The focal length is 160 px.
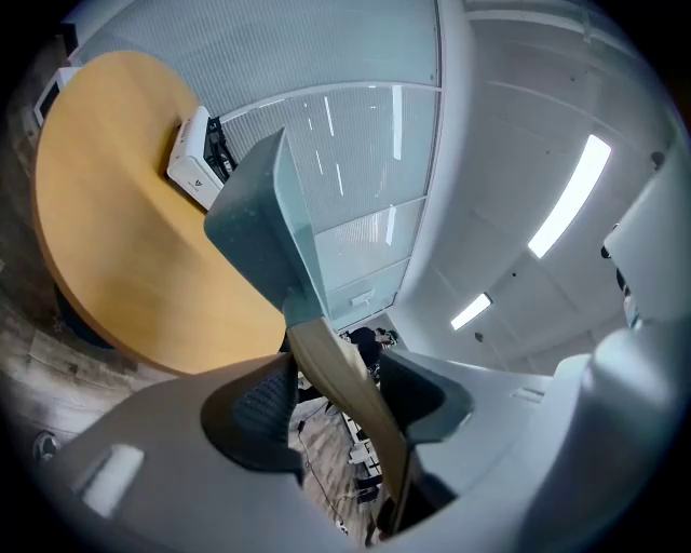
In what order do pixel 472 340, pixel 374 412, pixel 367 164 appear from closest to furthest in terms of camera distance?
pixel 374 412 → pixel 367 164 → pixel 472 340

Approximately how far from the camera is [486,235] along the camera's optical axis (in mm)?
1882

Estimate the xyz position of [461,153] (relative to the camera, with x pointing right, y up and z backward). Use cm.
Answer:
(124.4, 129.1, -126.6)

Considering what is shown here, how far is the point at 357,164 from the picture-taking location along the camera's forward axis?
109.0 centimetres

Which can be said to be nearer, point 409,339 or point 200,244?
point 200,244

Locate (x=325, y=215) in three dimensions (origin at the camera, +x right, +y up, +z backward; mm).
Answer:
(-159, 510, -1333)

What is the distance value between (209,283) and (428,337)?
446.7 cm

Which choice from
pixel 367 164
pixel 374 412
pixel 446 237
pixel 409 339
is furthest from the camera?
pixel 409 339

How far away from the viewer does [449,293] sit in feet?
9.34

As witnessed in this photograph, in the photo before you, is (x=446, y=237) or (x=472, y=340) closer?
(x=446, y=237)

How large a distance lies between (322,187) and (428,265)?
2.55 metres

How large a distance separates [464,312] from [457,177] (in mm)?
2018

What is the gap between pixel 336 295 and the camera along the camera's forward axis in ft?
7.99

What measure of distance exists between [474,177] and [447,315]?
268.2cm

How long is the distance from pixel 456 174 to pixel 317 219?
5.414 ft

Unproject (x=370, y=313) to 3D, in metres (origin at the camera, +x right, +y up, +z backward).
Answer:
(0.612, -0.884, -3.662)

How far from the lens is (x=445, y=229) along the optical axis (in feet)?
7.27

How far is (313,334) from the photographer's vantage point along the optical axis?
0.265 ft

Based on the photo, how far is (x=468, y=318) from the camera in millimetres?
2229

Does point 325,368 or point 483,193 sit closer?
point 325,368

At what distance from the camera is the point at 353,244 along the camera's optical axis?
5.697ft

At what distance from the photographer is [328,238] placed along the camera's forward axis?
1.54m

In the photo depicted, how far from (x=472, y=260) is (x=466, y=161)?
5.012 feet
